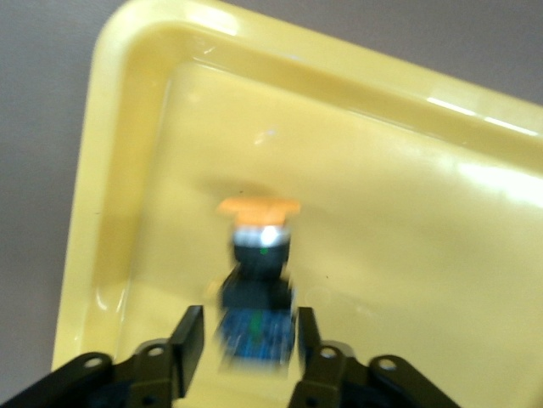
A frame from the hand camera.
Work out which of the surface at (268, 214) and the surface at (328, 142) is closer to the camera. surface at (268, 214)
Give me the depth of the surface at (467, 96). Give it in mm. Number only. 148
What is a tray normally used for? A tray is normally used for holding or carrying things.
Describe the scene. A yellow tray with raised edges sits on a grey surface. Two black gripper fingers reach in from the bottom, on either side of a blurry object with an orange top and a dark, bluish lower part.
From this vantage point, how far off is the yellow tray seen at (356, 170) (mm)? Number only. 182
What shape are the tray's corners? The visible corner of the tray is rounded.
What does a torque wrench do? A torque wrench tightens a bolt or nut to a chosen amount of torque.
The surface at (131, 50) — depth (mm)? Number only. 140
